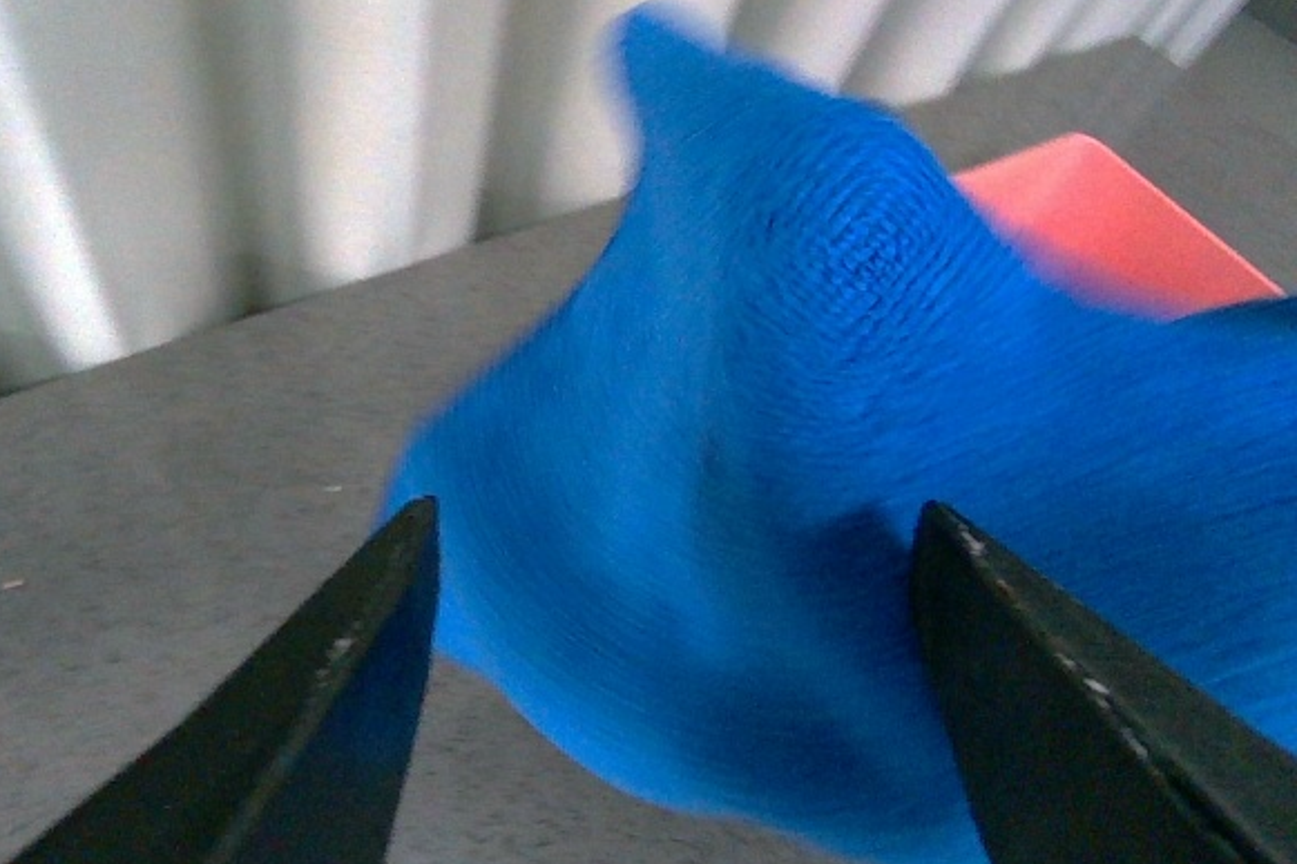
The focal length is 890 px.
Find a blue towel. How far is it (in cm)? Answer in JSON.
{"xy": [802, 351], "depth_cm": 10.4}
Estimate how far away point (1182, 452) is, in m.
0.106
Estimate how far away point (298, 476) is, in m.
0.434
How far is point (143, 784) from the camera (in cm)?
6.1
